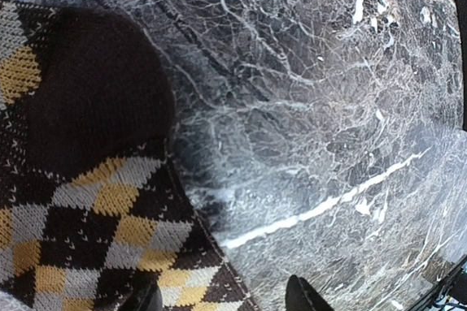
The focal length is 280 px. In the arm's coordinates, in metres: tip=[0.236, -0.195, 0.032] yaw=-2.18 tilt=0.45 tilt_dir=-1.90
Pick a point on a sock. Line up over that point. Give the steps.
Sock: pixel (79, 213)
Going straight down, the gripper lands at: (206, 266)
Error right in the image ≈ -0.043 m
Error up in the image ≈ 0.035 m
Image right, in the arm's axes = (cos(yaw), sin(yaw)) = (cos(-2.18), sin(-2.18)) = (-0.572, -0.820)
Image up, in the arm's axes = (-sin(yaw), cos(yaw)) = (0.820, -0.572)
Move = error right * image right + error up * image up = -0.043 * (-0.572, -0.820) + 0.035 * (0.820, -0.572) = (0.053, 0.015) m
New position = tip + move = (0.236, -0.195) + (0.053, 0.015) = (0.289, -0.180) m
Length of the move = sqrt(0.053^2 + 0.015^2) = 0.055 m
Already lined up (within 0.02 m)? 0.055 >= 0.02, so no
